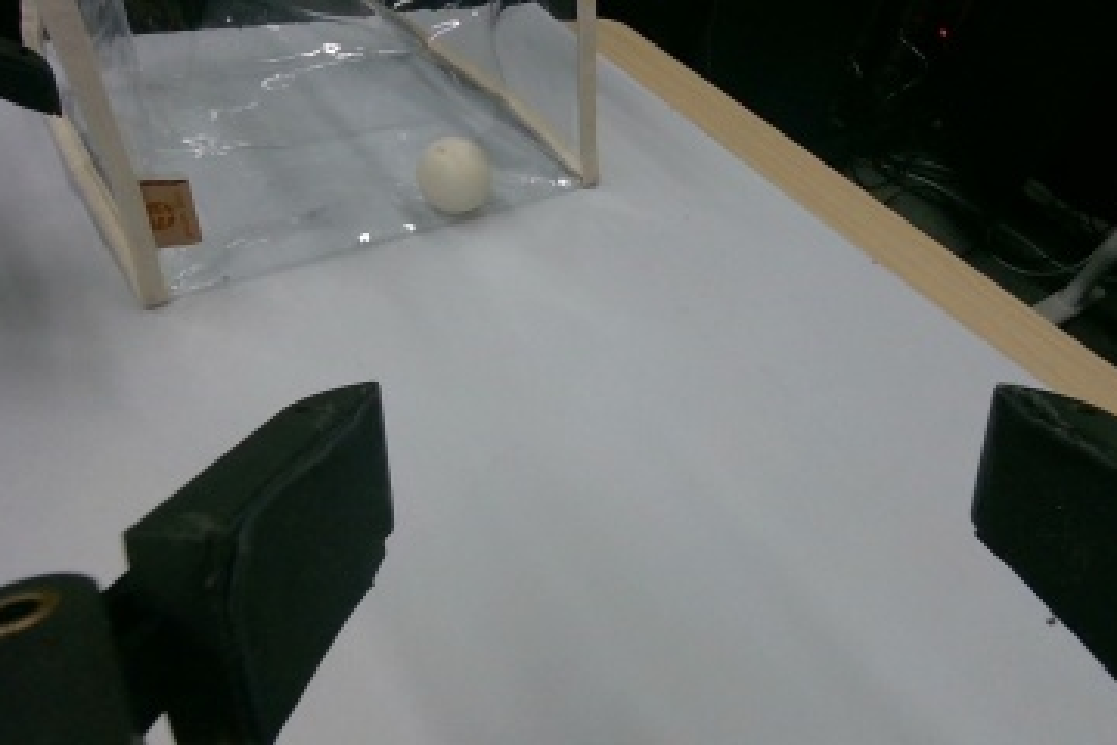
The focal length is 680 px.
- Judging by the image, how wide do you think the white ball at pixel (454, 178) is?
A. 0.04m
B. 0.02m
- A.
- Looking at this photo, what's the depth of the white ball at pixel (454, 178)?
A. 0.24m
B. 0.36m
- B.
